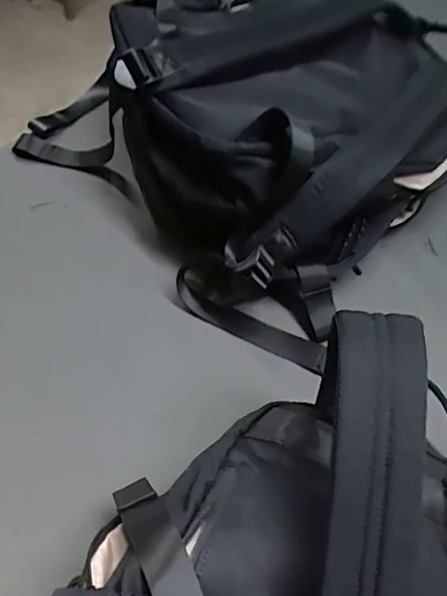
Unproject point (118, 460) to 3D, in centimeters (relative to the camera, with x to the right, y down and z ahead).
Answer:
(-9.8, 15.1, 47.7)

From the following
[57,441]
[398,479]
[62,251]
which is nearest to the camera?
[398,479]

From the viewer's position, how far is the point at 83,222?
581 millimetres

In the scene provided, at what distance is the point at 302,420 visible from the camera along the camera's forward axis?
0.368 metres

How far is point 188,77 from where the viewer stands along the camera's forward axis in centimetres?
48.6

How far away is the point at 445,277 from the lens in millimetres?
529

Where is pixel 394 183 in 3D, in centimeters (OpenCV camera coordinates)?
(15.3, -10.2, 48.4)

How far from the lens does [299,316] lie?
51.9cm

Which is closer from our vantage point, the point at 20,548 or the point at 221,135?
the point at 20,548

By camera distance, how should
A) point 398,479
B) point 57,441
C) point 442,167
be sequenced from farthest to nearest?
point 442,167
point 57,441
point 398,479

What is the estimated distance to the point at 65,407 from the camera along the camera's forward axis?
1.571 feet

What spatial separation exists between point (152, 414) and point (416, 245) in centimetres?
31.2

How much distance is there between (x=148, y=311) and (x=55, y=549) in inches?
8.60

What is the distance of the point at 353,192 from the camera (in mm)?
455

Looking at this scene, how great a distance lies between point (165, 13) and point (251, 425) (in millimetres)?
418

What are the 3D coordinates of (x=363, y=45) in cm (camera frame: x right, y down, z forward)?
(14.5, -25.9, 56.8)

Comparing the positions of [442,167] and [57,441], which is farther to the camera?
[442,167]

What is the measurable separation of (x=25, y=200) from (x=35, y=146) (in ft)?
0.286

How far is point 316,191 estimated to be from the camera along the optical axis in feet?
1.476

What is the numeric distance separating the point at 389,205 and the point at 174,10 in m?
0.293

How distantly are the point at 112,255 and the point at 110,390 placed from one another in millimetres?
153

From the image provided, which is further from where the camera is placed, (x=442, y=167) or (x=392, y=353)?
(x=442, y=167)

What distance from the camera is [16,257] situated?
1.920 feet
